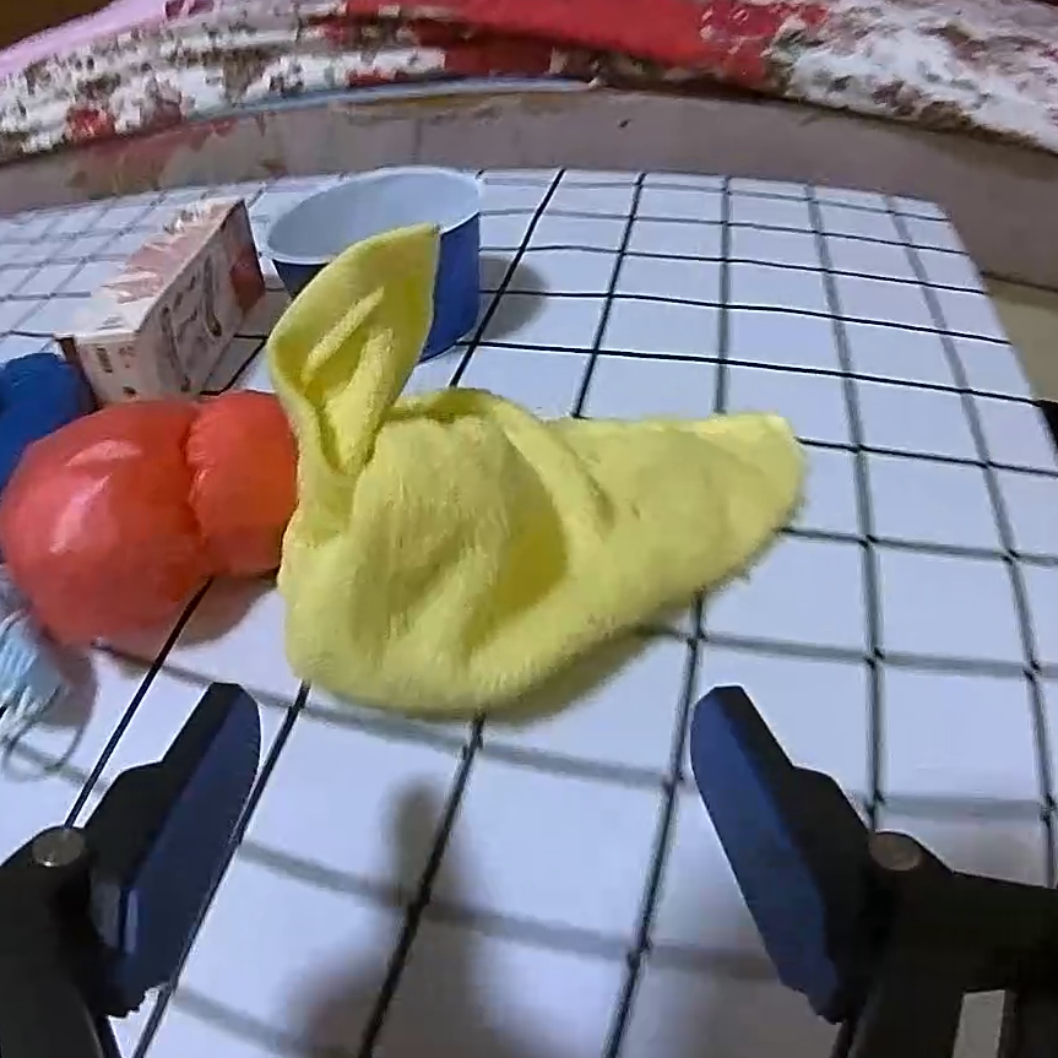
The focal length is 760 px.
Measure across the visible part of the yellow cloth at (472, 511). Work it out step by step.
Actual size ≈ 10.7 cm
Endpoints: (282, 407), (673, 621)
Apparent size = sqrt((673 - 282)^2 + (621 - 407)^2) = 446 px
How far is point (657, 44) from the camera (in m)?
0.39
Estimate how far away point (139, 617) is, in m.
0.18
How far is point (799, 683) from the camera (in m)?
0.16
